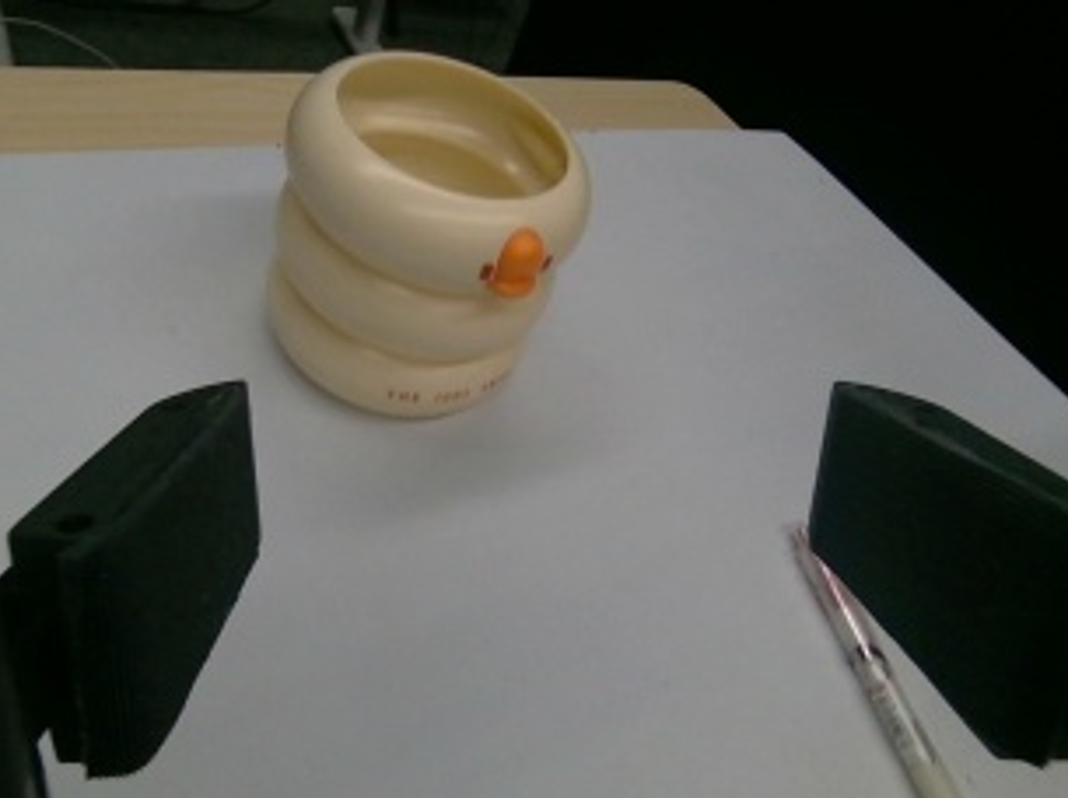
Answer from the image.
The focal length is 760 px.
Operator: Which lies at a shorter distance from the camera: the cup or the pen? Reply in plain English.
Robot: When the cup and the pen are compared by distance to the camera, the closer is the cup.
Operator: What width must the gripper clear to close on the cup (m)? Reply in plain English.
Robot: From the image, the width of the cup is estimated at 0.093 m.
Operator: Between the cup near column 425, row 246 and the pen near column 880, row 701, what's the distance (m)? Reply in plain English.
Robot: The distance from the cup to the pen is 0.229 m.
